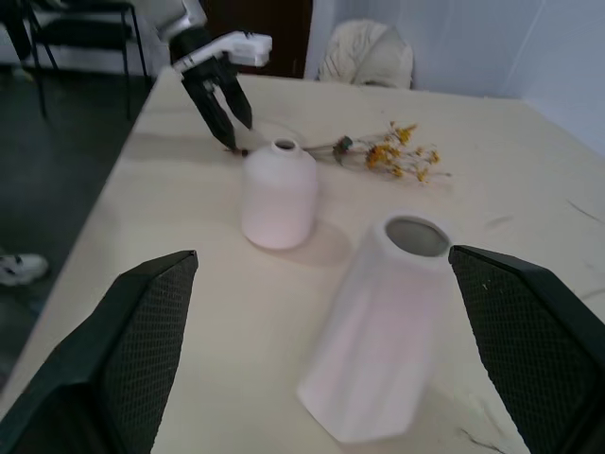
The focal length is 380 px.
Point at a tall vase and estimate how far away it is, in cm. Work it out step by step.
Pixel: (362, 385)
Endpoints: (332, 308), (431, 349)
Apparent size = √((431 - 332)² + (349 - 308)²) = 107 px
Actual size ≈ 5.6 cm
Depth = focal length × actual size / apparent size = 380 × 5.6 / 107 = 19.9 cm
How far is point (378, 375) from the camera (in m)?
0.196
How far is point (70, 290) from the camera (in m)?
0.294
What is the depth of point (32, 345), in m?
0.255
